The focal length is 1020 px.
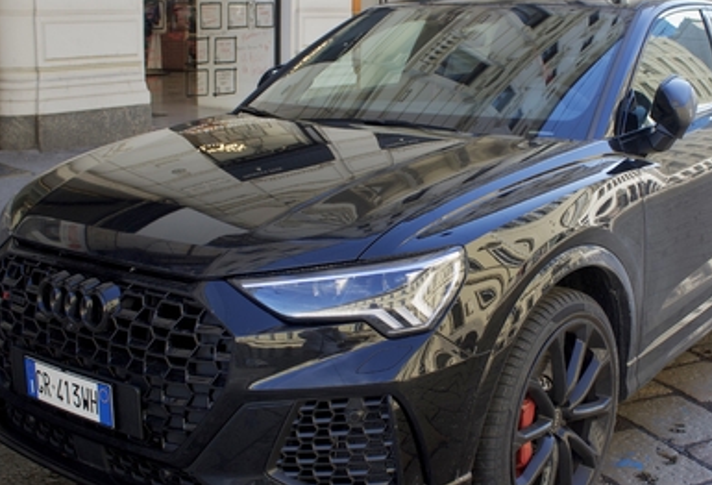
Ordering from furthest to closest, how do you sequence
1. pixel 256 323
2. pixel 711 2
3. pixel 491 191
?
pixel 711 2
pixel 491 191
pixel 256 323

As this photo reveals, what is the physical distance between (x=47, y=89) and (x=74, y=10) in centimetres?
70

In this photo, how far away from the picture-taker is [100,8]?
8645 mm

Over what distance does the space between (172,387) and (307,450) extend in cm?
36

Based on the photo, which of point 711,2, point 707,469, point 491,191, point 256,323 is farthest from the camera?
point 711,2

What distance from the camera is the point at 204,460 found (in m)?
2.48

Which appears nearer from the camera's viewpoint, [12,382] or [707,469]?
[12,382]

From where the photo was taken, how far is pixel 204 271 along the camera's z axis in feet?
8.17

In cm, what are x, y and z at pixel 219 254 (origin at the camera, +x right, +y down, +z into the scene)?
(-33, 3, 252)

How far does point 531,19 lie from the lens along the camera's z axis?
155 inches

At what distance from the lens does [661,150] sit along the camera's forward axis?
11.3ft

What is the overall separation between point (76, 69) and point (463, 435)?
22.1 ft

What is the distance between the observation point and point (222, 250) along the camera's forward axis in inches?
99.7

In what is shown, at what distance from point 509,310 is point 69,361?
1.16 m

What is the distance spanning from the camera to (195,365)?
248 centimetres

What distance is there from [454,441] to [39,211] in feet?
4.44

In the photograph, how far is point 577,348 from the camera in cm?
306

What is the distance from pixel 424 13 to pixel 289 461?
244 centimetres

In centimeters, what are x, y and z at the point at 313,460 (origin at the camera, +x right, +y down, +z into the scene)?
(-10, 53, 247)

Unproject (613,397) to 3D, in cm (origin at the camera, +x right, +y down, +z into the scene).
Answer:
(84, 50, 326)

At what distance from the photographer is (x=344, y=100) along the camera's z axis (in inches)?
156

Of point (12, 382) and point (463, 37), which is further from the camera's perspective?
point (463, 37)
